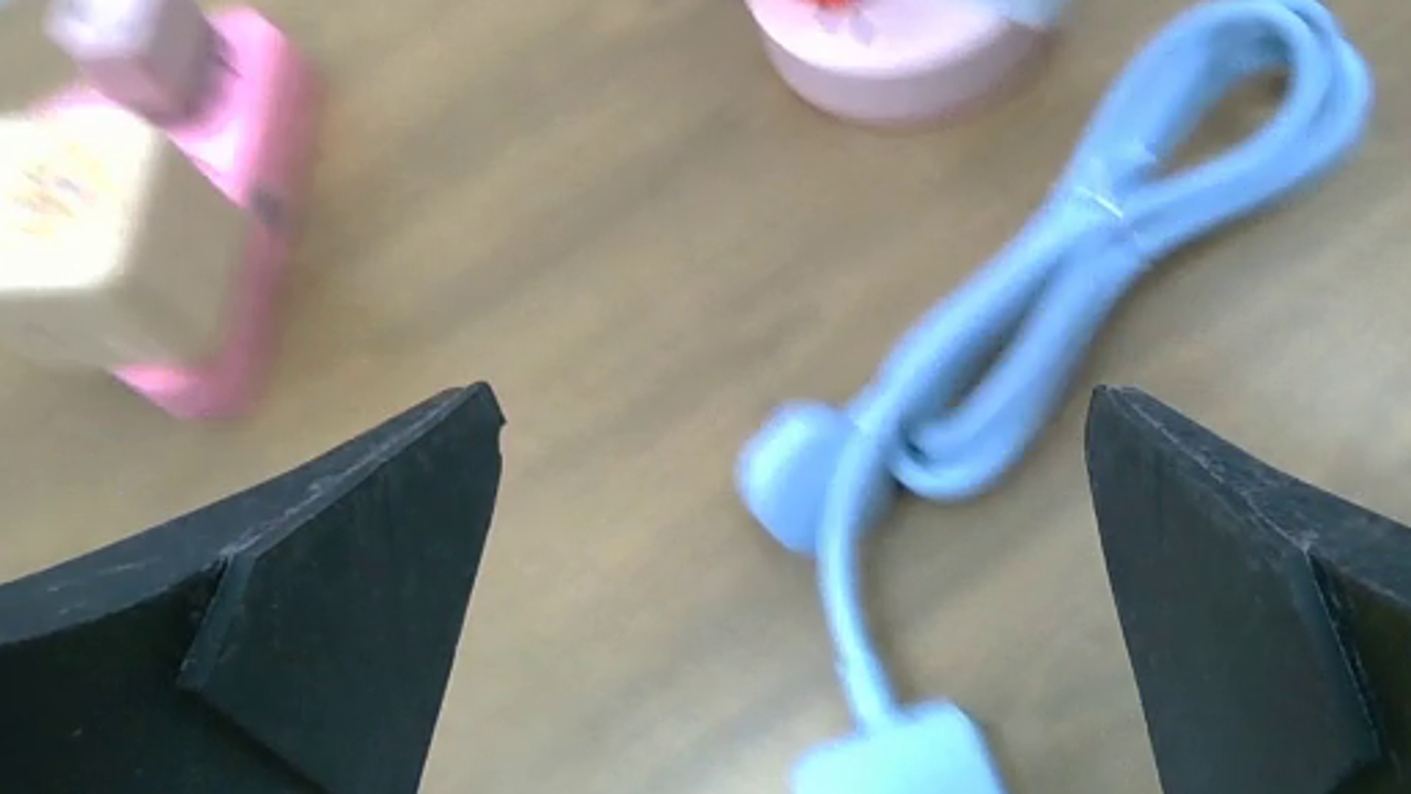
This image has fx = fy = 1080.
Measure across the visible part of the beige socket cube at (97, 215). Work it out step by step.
Physical size ≈ 7.8 cm
Endpoints: (97, 103), (97, 366)
Size in the image = 366 - 103 = 263 px
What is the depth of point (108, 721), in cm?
7.1
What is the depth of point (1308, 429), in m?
0.280
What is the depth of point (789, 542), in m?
0.274
